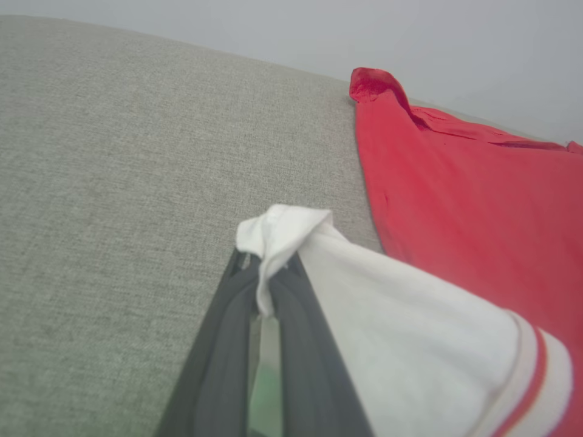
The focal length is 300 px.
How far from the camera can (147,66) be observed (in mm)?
245

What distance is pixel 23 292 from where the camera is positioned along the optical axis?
108 millimetres

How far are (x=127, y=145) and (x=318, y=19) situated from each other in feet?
1.340

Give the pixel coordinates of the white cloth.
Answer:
(405, 328)

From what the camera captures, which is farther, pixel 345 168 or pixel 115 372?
pixel 345 168

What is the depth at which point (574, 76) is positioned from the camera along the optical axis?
1.655 feet

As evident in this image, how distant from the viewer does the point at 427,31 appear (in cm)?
45.9

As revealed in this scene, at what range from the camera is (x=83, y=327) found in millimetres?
107

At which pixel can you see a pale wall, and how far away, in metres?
(435, 36), 0.465 metres

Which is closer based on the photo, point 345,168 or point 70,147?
point 70,147

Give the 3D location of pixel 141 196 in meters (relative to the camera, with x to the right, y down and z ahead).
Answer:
(-0.078, -0.011, 0.149)

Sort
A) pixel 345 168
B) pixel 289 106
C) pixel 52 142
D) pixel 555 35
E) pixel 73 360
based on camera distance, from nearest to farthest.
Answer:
pixel 73 360 < pixel 52 142 < pixel 345 168 < pixel 289 106 < pixel 555 35

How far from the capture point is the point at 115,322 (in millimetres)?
111

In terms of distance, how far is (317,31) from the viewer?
0.458m

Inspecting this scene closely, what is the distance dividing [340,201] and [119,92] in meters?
0.178

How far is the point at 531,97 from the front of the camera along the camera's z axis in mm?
533

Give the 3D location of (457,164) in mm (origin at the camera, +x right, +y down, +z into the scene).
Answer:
(130, -43, 237)

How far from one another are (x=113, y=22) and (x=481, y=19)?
57.9 cm

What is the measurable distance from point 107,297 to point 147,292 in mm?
15
